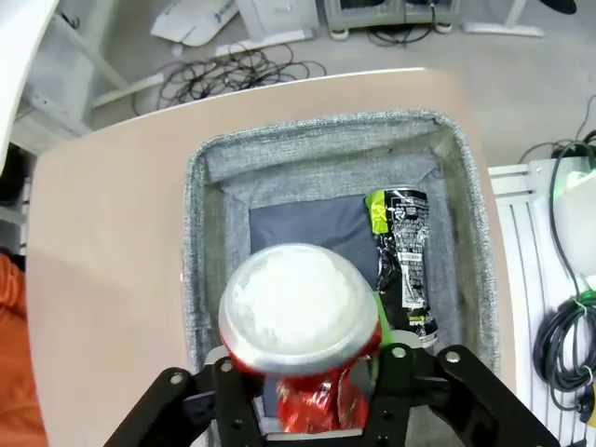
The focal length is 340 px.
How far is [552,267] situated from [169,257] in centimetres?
50.5

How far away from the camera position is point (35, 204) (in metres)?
0.39

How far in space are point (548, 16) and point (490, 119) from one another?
925 millimetres

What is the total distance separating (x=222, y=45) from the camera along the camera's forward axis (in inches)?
54.72

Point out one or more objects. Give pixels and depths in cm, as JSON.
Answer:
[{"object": "Can basket", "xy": [336, 157], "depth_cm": 29.1}]

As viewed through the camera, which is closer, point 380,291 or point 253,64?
point 380,291

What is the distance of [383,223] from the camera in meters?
0.27

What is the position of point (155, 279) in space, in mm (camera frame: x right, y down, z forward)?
(-152, 54, 334)

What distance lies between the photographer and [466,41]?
3.986ft

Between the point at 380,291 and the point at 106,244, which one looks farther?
the point at 106,244

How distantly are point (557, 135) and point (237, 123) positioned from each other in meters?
1.37

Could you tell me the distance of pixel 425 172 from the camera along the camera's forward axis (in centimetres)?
29.9

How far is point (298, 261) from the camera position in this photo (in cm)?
11.3

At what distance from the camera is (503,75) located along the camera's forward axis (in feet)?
3.80

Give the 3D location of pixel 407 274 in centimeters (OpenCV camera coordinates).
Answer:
(8.5, 3.6, 25.3)

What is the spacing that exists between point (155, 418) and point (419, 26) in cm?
163.3

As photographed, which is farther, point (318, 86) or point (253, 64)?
point (253, 64)

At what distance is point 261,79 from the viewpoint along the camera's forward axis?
1.32 metres
